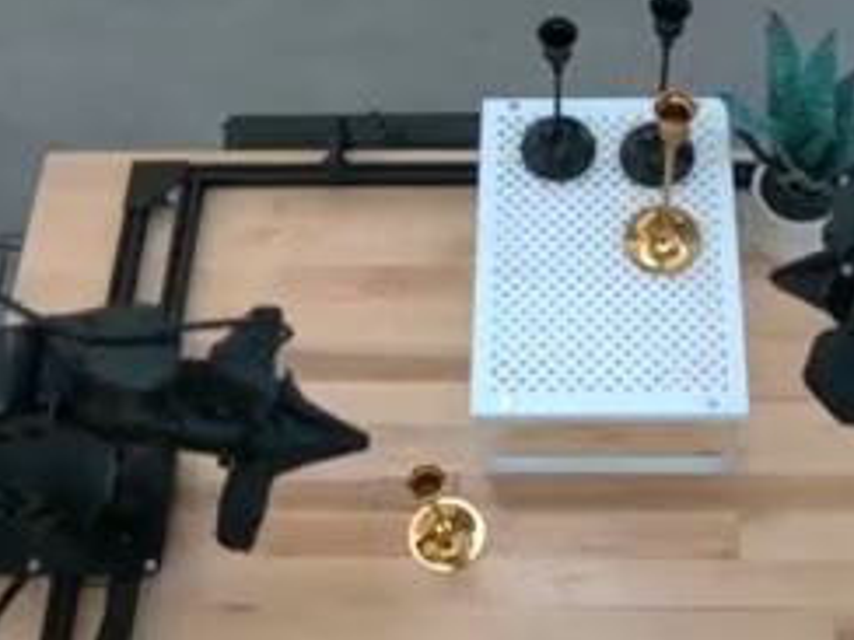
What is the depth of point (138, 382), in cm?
77.6
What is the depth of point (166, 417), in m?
0.759
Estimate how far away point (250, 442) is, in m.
0.777
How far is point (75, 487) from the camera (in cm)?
89.6
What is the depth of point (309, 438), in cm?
80.2
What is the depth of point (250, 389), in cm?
82.2
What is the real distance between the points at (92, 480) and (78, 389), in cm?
25.6
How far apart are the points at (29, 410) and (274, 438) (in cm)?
15.7
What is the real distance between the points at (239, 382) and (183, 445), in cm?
7.8
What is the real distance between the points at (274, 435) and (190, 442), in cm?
5.7
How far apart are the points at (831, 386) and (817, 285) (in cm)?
9.0
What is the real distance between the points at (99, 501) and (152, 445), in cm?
17.6
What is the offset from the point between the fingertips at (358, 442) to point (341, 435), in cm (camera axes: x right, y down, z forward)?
-1.1, -0.6, -1.0
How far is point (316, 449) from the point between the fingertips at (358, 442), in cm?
3.1
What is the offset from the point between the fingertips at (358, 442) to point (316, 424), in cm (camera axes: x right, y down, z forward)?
-2.8, -1.4, -1.1
